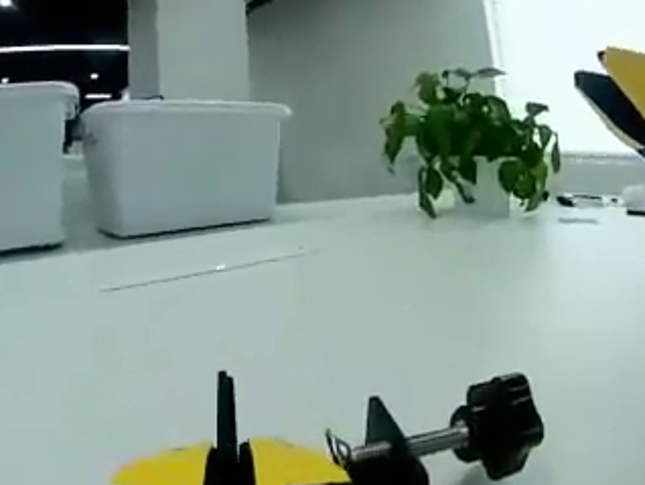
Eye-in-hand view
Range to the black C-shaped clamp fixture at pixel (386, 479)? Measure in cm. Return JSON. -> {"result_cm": 10.6}
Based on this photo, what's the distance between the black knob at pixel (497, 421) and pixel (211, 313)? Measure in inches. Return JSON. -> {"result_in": 10.3}
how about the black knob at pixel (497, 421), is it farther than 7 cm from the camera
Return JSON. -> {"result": true}
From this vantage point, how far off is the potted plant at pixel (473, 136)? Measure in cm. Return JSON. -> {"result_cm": 80.1}
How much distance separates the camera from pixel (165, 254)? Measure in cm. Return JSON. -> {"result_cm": 56.7}
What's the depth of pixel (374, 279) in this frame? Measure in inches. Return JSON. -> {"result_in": 17.0}
